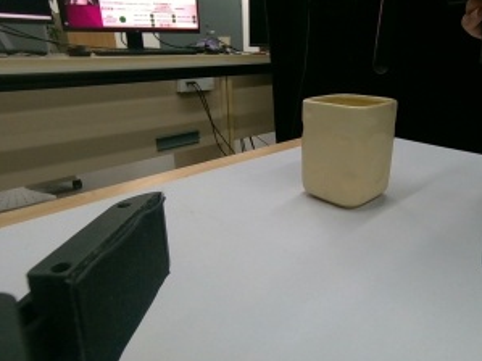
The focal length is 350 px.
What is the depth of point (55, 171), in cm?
128.3
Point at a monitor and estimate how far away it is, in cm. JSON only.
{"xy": [134, 13], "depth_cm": 159.6}
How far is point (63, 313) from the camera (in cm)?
5.6
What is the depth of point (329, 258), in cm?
29.0
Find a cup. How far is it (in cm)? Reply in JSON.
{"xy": [350, 120], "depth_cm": 33.8}
